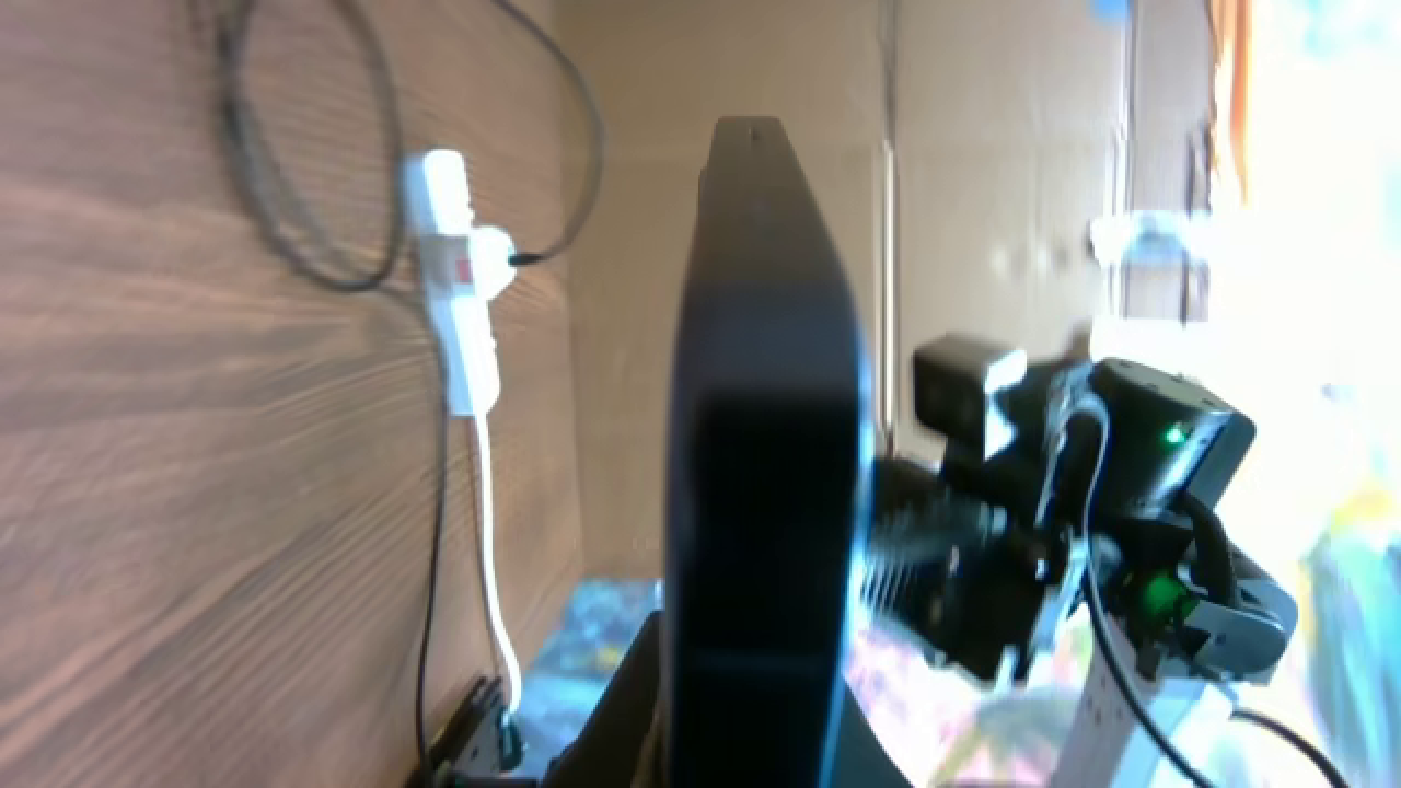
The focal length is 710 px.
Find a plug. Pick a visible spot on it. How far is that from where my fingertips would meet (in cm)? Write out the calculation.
Where the fingertips would meet: pixel (695, 646), depth ≈ 9.5 cm
Plug: pixel (465, 250), depth ≈ 51.2 cm
Forward = object depth - fingertip depth = 51.2 - 9.5 = 41.7 cm
Right of the fingertips ≈ -17.0 cm
Down from the fingertips ≈ -13.8 cm
Straight-line distance = √(forward² + right² + down²) = √(41.7² + (-17.0)² + (-13.8)²) = 47.1 cm
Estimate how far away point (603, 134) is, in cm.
96.8
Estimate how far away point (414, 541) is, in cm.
51.1
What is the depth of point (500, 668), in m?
0.662
